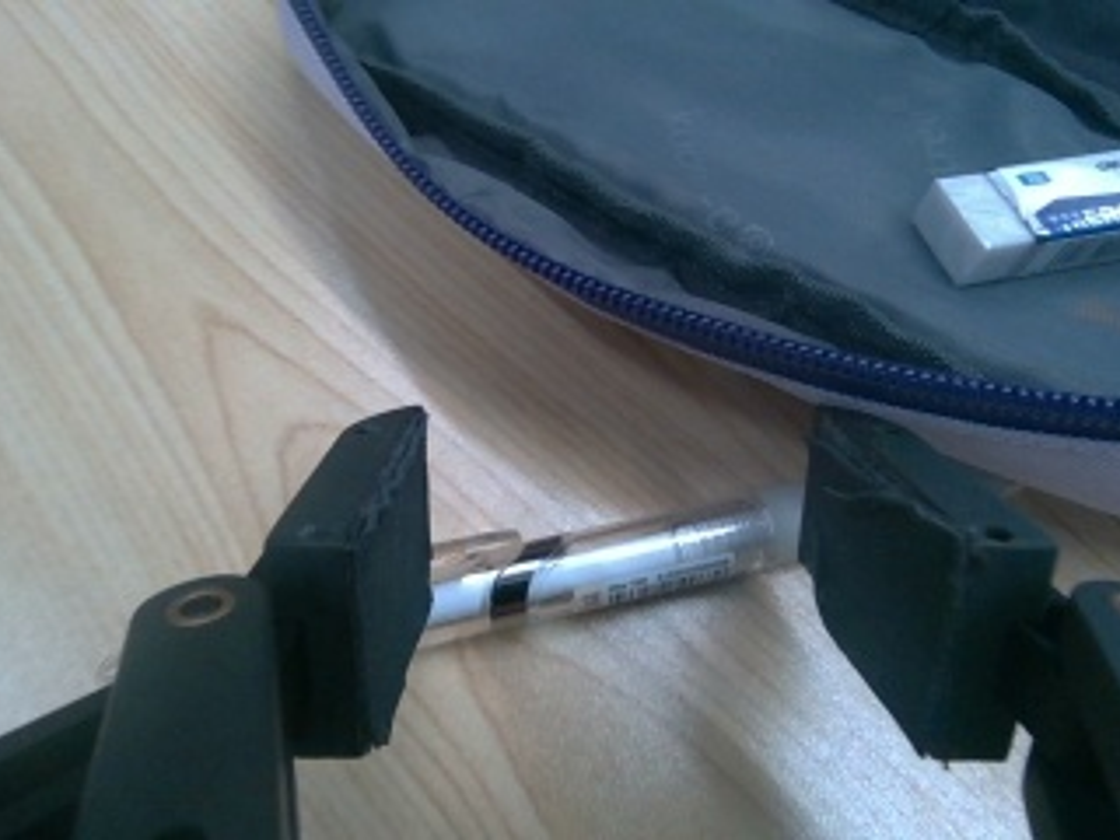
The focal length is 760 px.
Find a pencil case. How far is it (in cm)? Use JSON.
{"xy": [691, 148], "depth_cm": 14.6}
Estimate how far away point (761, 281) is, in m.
0.125
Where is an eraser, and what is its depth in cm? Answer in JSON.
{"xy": [1041, 218], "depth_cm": 12.9}
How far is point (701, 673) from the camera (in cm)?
11.3
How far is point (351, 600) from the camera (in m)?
0.068
